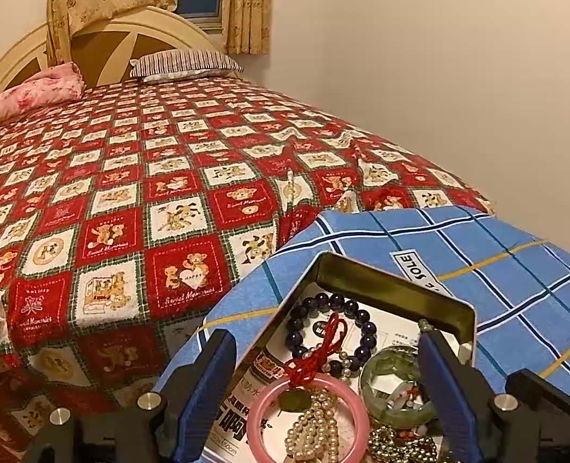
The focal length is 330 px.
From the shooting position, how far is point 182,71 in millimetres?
1610

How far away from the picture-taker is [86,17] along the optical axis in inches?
54.24

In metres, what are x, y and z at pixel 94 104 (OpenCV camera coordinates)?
(-0.869, -0.571, 1.231)

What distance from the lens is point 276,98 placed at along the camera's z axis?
121.1 cm

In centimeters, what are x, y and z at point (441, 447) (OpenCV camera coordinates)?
(10.3, 14.8, 17.3)

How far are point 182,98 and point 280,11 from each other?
1358 millimetres

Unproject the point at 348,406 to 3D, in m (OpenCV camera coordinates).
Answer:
(0.039, 0.113, 0.190)

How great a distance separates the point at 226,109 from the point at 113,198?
2.086ft

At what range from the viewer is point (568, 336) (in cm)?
25.0

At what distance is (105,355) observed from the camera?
0.320 m

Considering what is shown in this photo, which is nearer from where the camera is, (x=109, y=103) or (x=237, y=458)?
(x=237, y=458)

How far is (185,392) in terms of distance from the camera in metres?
0.081

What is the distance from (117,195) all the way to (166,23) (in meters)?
1.803

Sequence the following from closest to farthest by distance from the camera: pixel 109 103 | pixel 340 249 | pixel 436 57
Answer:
pixel 340 249 < pixel 109 103 < pixel 436 57

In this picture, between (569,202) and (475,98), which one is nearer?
(569,202)

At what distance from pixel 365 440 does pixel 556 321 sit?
0.275m

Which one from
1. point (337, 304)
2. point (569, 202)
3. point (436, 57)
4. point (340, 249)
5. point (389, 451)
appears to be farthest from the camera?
point (436, 57)

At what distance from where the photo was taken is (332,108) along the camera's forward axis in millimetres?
2257

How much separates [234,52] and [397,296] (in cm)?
212.2

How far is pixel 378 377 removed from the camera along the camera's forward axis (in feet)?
0.768

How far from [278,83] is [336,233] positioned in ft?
7.315

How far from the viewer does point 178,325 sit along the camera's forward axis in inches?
13.48

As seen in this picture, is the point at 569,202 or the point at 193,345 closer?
the point at 193,345
